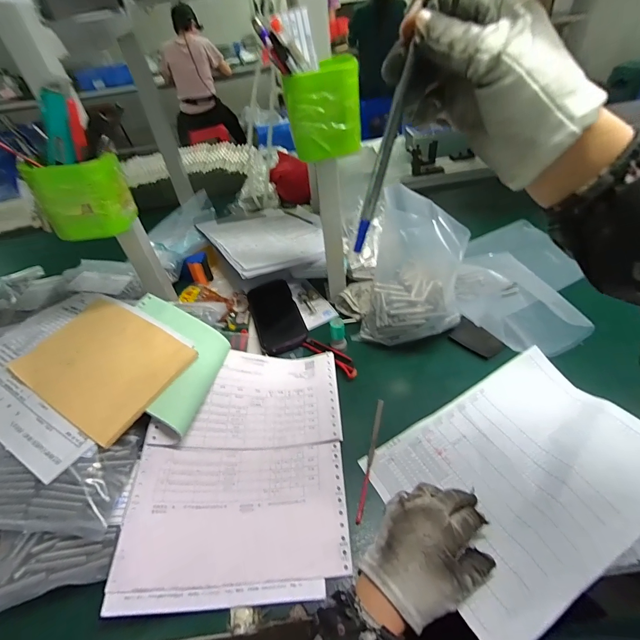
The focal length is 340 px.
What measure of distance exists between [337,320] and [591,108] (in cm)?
37.0

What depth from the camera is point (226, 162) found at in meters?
1.03

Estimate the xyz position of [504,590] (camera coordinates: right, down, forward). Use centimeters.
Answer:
(17.1, 25.0, 31.9)

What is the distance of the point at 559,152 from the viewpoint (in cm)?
18.6

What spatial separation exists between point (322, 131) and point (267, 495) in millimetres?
410

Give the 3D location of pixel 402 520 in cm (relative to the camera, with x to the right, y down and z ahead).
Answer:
(8.1, 19.7, 33.9)

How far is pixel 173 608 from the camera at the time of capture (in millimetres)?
333

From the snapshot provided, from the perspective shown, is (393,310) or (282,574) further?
(393,310)

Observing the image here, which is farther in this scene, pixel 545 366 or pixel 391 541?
pixel 545 366

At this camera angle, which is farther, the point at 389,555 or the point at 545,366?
the point at 545,366

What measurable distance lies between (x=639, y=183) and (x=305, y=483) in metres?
0.40

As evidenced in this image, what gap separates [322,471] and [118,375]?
10.87 inches

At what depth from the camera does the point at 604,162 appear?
0.604 feet

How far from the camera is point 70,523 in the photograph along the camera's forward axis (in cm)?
34.5

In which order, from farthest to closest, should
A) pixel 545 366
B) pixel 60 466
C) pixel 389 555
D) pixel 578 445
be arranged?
pixel 545 366 → pixel 578 445 → pixel 60 466 → pixel 389 555

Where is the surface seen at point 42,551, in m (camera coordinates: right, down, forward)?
(-0.286, 0.239, 0.355)

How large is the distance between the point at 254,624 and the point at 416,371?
36.6 centimetres

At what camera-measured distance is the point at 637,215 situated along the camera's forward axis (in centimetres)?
18.0

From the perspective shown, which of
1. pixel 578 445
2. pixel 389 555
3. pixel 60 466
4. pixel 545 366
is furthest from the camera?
pixel 545 366

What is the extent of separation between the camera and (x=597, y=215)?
0.20 m

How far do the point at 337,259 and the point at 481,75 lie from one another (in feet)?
1.29

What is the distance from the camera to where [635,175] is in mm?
177

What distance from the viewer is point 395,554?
1.040 ft
